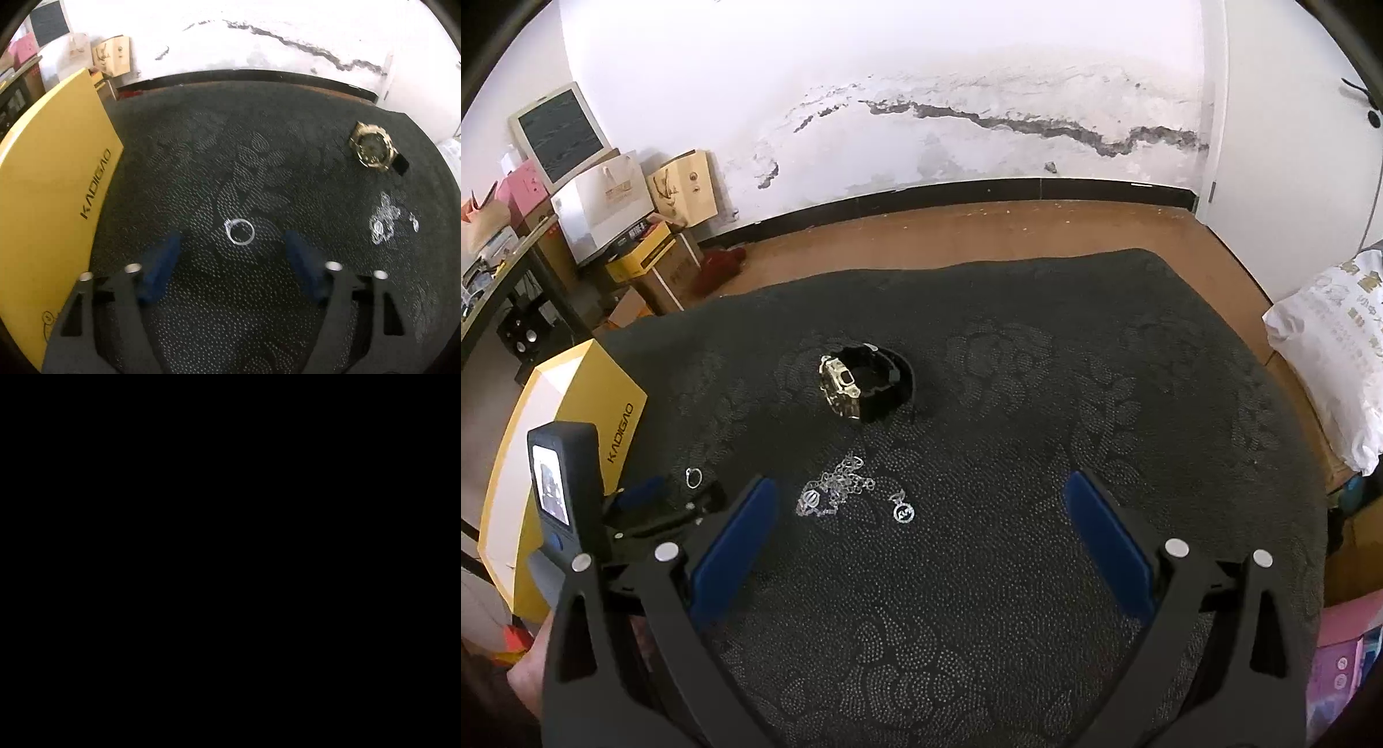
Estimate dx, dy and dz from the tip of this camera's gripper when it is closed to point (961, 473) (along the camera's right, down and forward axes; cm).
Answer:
(2.5, 2.8, 10.5)

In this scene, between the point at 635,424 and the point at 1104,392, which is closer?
the point at 1104,392

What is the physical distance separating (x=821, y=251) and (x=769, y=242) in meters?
0.40

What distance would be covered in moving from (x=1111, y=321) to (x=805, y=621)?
35.1 cm

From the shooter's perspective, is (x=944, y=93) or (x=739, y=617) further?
(x=944, y=93)

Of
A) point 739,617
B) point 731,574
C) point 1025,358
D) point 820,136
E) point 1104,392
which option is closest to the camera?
point 731,574

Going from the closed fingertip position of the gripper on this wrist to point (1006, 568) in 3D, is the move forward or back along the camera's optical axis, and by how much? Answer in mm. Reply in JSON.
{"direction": "forward", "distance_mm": 60}

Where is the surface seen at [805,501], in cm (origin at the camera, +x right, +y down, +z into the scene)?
(-8.7, 9.1, 23.8)

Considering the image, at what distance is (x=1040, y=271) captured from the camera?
354 millimetres

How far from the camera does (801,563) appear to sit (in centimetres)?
20.8

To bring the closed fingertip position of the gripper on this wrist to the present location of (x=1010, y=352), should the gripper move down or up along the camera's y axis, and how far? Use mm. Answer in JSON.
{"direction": "up", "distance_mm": 58}

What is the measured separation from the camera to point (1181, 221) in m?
1.18

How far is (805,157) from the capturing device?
123.0 centimetres

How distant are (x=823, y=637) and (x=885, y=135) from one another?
1.51 m

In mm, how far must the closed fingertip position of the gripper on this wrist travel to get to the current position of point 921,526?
106

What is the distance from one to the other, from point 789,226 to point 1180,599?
1.77 metres

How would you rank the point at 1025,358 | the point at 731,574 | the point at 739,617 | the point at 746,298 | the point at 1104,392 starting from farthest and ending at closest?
the point at 746,298 > the point at 1025,358 > the point at 1104,392 > the point at 739,617 > the point at 731,574

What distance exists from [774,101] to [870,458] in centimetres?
150.5

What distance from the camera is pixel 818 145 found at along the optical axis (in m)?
1.19

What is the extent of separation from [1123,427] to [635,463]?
0.47 m

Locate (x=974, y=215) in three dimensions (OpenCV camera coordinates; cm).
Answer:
(21.0, -65.8, 132.3)

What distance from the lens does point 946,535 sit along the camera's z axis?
0.689 feet

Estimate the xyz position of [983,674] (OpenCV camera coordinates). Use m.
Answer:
(0.035, 0.174, 0.149)

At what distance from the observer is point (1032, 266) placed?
0.36 metres

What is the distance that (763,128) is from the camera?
109.3 cm

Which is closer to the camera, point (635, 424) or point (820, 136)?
point (635, 424)

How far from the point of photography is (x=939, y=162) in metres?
1.26
